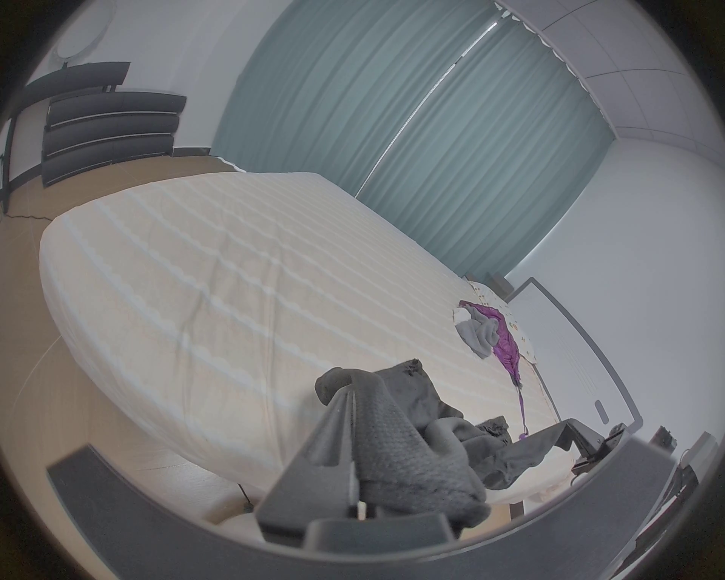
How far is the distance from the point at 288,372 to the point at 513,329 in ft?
4.312

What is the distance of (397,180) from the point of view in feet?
4.876

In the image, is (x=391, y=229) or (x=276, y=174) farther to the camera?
(x=391, y=229)

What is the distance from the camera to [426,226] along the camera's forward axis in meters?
1.656

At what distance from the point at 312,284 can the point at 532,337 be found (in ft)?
5.341

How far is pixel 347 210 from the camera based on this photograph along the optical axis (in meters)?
0.956

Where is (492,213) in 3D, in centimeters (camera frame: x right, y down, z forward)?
(117.6, -69.2, 148.9)

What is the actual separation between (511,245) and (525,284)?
41.6 centimetres

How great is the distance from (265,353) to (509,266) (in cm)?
225.7

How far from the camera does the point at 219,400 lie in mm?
167

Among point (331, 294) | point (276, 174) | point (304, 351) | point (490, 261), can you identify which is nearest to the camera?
point (304, 351)

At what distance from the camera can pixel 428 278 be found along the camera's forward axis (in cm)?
92.3

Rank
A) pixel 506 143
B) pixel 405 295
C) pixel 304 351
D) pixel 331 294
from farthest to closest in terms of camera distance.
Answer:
pixel 506 143 > pixel 405 295 > pixel 331 294 > pixel 304 351

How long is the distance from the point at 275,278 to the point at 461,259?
184.4cm

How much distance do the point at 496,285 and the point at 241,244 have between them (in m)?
2.085

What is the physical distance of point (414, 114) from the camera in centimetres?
117.5

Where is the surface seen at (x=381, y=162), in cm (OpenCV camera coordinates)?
(15.9, -104.1, 142.0)

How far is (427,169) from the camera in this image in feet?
4.594

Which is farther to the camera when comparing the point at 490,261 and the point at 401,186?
the point at 490,261

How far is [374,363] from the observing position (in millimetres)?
344

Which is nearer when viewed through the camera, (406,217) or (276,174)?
(276,174)

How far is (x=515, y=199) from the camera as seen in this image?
1380 mm

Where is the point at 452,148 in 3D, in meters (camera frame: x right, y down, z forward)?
(0.728, -1.139, 1.275)
